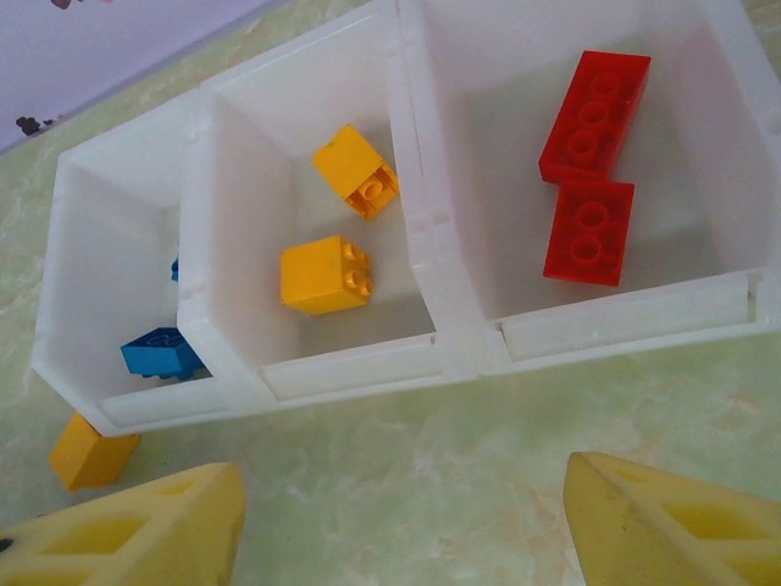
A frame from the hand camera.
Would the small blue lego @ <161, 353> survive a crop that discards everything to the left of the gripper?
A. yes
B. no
B
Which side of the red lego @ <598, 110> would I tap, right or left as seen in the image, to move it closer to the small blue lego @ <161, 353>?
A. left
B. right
B
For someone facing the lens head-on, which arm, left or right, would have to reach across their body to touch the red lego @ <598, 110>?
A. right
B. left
A
